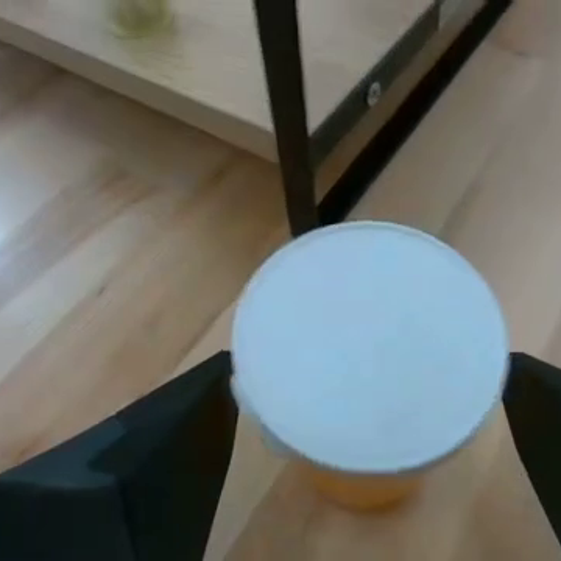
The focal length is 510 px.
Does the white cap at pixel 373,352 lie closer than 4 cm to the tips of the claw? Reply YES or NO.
YES
